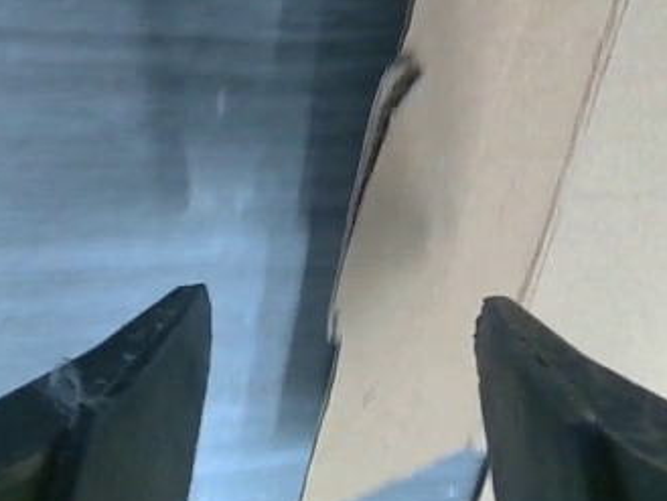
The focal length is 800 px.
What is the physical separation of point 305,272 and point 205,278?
2.2 cm

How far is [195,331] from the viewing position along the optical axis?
0.455 ft

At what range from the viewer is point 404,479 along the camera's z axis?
8.93 inches

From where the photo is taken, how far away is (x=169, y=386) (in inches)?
4.70

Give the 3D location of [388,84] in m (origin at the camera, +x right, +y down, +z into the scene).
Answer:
(0.011, -0.034, 0.162)

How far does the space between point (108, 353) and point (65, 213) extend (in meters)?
0.061

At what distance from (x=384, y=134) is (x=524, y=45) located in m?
0.035

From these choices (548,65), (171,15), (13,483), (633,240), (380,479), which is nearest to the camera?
(13,483)

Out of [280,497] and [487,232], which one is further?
[280,497]

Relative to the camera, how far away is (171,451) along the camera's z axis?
120mm

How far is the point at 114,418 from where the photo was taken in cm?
9.2

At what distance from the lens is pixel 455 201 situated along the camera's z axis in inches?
7.13

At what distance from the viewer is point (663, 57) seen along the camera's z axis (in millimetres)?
173

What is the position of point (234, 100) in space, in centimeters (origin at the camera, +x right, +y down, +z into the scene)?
(-2.0, -3.0, 15.6)

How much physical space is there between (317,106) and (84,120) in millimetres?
46

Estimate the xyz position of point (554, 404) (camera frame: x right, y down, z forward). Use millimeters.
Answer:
(26, 18, 93)

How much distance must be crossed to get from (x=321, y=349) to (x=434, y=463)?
0.186ft

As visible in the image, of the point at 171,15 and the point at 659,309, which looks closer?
the point at 171,15

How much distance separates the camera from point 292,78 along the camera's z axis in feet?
0.514

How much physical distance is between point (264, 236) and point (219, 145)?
0.079ft

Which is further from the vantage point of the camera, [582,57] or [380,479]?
[380,479]

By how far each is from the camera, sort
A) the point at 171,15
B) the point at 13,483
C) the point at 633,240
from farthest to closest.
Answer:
the point at 633,240
the point at 171,15
the point at 13,483

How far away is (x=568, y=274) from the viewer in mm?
201
